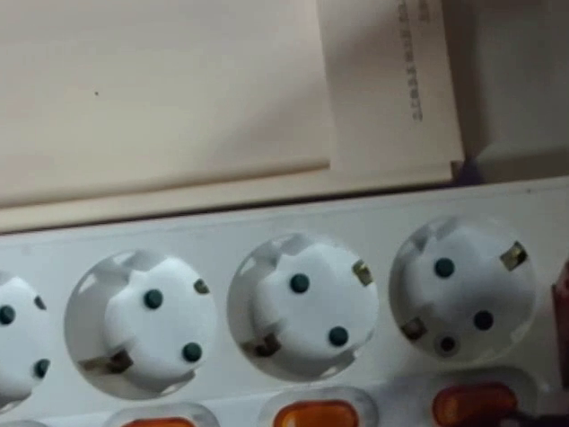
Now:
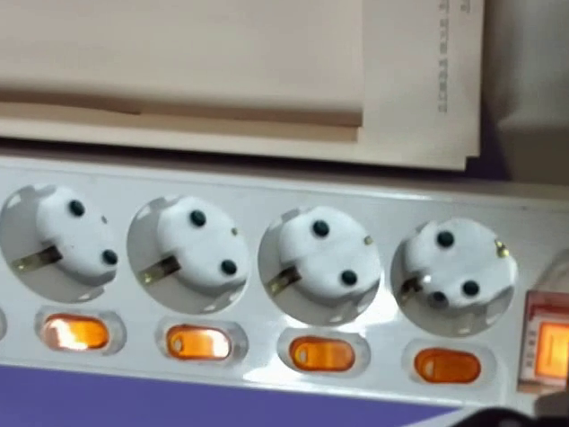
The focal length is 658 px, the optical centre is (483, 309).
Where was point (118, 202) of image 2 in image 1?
[55, 274]
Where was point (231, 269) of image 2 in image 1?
[194, 354]
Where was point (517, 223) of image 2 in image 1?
[524, 208]
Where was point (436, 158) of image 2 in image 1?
[419, 172]
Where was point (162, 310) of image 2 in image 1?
[108, 403]
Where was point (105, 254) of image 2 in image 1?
[37, 366]
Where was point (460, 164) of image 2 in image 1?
[446, 174]
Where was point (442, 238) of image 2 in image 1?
[441, 268]
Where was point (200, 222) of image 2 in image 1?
[156, 304]
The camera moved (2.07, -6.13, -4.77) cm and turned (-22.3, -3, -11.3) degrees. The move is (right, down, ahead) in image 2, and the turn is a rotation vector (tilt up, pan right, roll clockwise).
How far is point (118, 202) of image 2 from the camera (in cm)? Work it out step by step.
Match in image 1: (55, 274)
Lens distortion: small
With the camera's turn undone = (55, 274) rotated by (22.3, 3, 11.3) degrees = (94, -88)
Shift in y = -88 − 202 = -290 px
Pixels from centre = -88 − 309 = -397 px
Depth = (focal length × move down − pixels from centre × move ahead) / shift = (658 × (-6.13) − (-397) × (-4.77)) / (-290) = (-4033.54 − 1893.69) / (-290) = -5927.23 / (-290) = 20.4 cm
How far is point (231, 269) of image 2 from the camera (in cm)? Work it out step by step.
Match in image 1: (194, 354)
Lens distortion: small
With the camera's turn undone = (194, 354) rotated by (22.3, 3, 11.3) degrees = (239, 35)
Shift in y = 35 − 269 = -234 px
Pixels from centre = 35 − 309 = -274 px
Depth = (focal length × move down − pixels from centre × move ahead) / shift = (658 × (-6.13) − (-274) × (-4.77)) / (-234) = (-4033.54 − 1306.98) / (-234) = -5340.52 / (-234) = 22.8 cm
